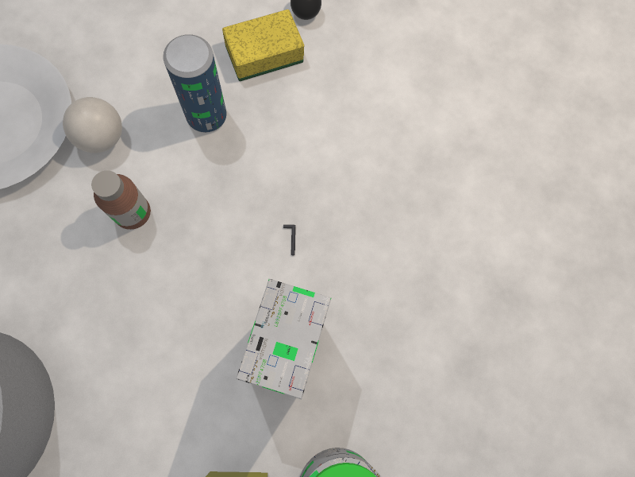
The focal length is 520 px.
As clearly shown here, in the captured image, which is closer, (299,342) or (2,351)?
(299,342)

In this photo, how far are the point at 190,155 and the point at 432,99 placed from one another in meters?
0.332

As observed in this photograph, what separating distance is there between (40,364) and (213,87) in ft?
1.205

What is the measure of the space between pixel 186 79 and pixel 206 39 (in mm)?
191

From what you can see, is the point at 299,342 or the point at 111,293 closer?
the point at 299,342

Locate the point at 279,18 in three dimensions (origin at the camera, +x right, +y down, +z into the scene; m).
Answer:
(-0.050, -0.289, 0.683)

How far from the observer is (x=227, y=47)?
68.9 cm

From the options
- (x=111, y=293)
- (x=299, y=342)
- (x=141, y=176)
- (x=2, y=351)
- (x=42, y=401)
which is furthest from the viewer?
(x=141, y=176)

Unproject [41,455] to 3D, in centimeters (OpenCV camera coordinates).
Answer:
(-30.0, 23.6, 56.3)

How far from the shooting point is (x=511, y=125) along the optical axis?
0.702 metres

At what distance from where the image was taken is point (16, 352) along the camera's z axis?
544 mm

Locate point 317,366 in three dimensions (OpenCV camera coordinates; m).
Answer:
(0.000, 0.148, 0.604)

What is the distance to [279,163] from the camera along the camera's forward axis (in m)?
0.669

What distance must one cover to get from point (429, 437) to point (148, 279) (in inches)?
14.78

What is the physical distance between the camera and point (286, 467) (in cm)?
57.3

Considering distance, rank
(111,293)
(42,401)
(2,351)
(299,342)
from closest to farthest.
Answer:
(299,342) < (2,351) < (42,401) < (111,293)

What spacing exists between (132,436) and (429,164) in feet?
1.591

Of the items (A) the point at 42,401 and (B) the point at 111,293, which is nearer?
(A) the point at 42,401

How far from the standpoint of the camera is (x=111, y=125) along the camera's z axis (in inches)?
24.32

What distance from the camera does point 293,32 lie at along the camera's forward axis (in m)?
0.679

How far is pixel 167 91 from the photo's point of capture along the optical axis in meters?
0.688

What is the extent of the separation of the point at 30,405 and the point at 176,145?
34.0 cm

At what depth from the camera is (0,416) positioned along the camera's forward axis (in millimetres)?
466
